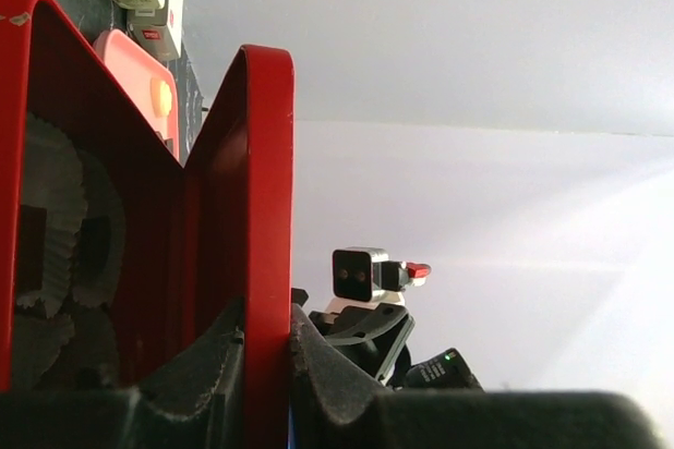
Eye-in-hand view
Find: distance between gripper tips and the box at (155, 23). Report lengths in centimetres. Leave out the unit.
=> 30.5
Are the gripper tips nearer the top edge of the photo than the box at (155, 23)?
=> no
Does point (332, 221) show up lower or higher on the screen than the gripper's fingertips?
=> higher
